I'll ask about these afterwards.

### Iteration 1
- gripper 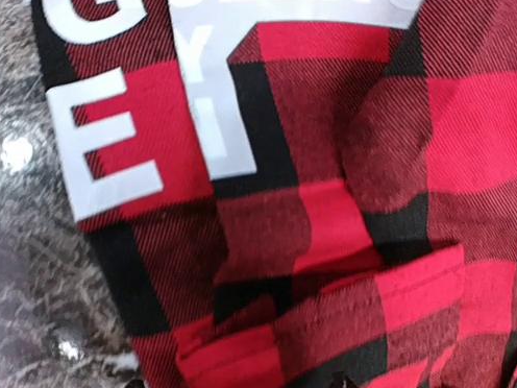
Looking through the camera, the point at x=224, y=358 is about 9.7 centimeters away.
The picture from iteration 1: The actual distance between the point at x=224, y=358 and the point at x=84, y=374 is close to 4.9 centimeters.

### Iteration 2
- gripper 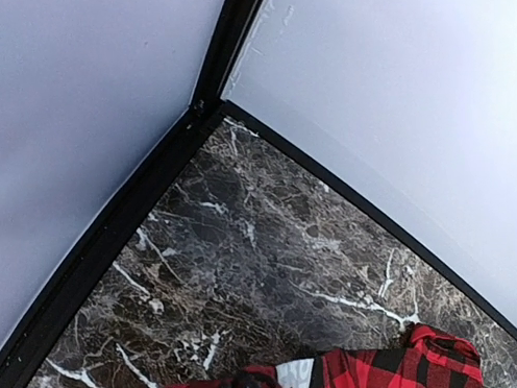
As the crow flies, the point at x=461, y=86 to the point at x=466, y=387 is 39.3 centimeters.

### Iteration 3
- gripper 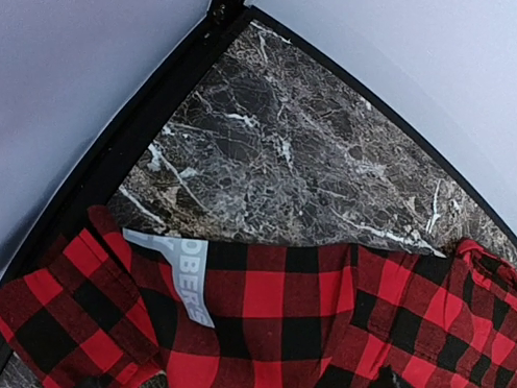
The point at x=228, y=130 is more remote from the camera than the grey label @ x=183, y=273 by 4.4 centimeters.
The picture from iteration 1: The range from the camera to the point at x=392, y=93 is 8.6 centimeters.

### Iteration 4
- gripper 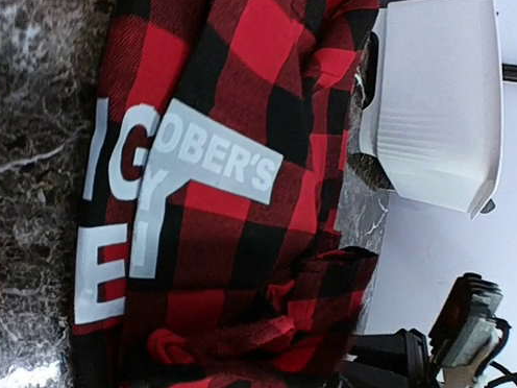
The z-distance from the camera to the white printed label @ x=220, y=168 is 16.0 centimeters.
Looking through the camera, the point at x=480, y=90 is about 33.5 centimeters away.
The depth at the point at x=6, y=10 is 7.9 centimeters.
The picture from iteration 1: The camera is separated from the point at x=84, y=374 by 9.8 centimeters.
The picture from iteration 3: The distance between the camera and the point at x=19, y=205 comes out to 22.5 centimeters.
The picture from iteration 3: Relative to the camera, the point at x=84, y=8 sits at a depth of 15.8 centimeters.
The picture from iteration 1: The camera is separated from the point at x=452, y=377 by 13.0 centimeters.
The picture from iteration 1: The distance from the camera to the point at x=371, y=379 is 11.1 centimeters.
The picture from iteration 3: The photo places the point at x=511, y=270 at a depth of 37.7 centimeters.
